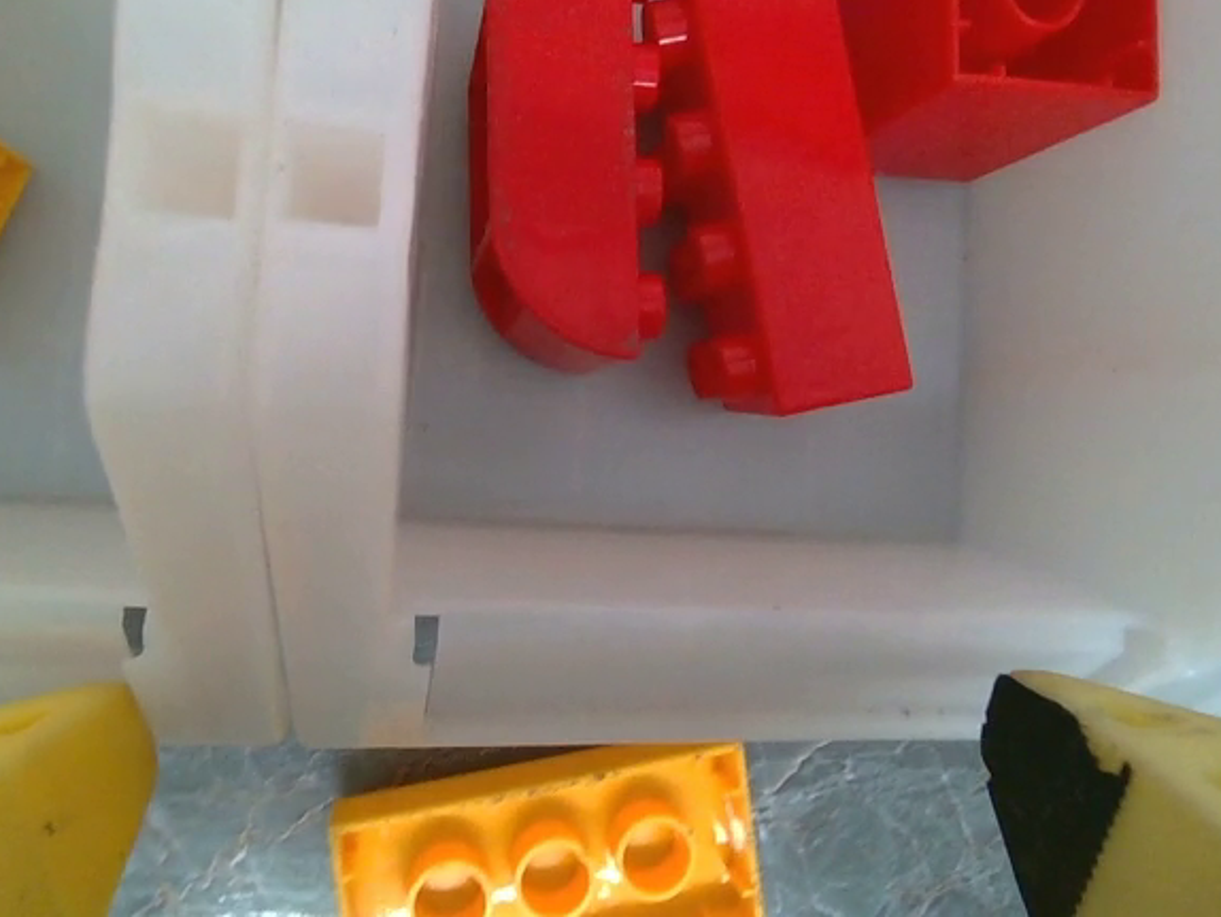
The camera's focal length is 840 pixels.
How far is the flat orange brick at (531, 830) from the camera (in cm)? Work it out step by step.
Actual span ≈ 6.4 cm
Endpoints: (330, 830), (751, 830)
Span in the image = 751 - 330 = 421 px
Depth = focal length · actual span / span in the image = 840 · 6.4 / 421 = 12.8 cm
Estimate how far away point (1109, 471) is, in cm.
12.3
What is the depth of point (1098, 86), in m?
0.115
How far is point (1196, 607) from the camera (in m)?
0.109
